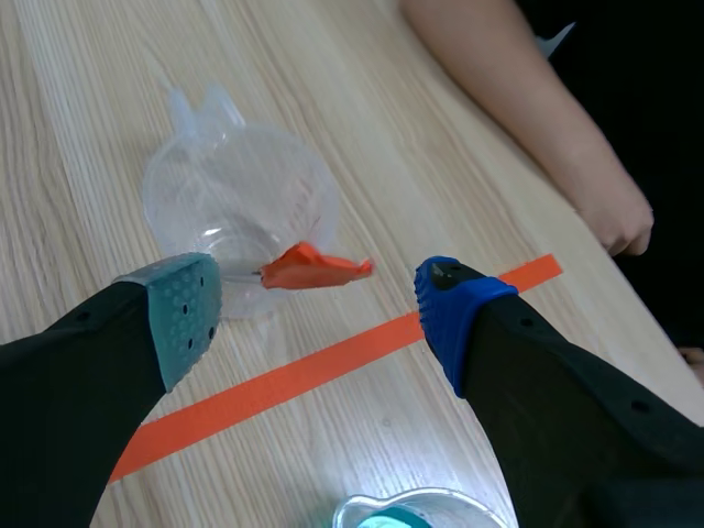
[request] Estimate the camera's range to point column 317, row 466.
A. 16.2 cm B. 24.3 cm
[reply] B
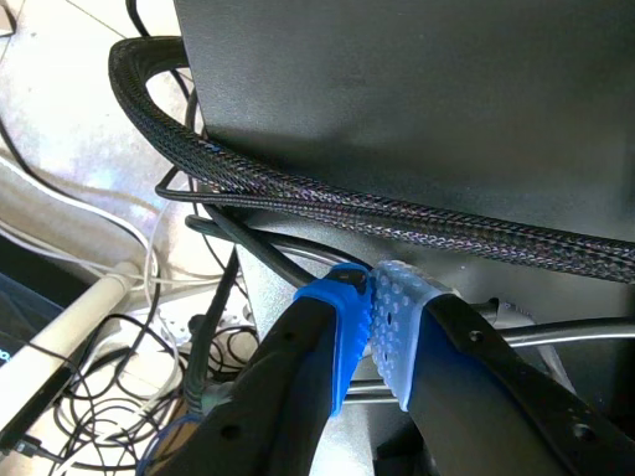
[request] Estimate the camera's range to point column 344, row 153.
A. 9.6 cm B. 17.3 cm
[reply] B
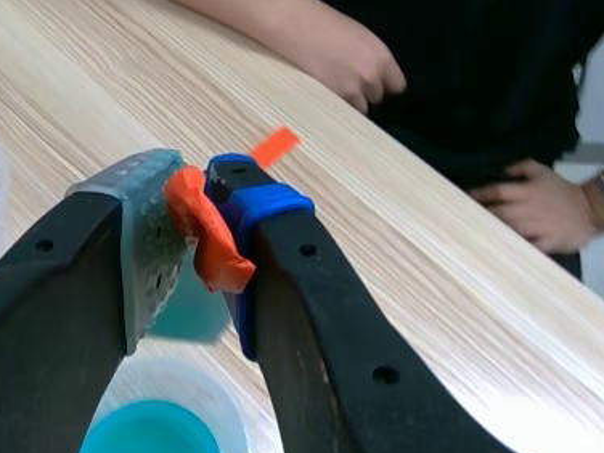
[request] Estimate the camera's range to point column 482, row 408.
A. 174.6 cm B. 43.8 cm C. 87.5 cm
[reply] B
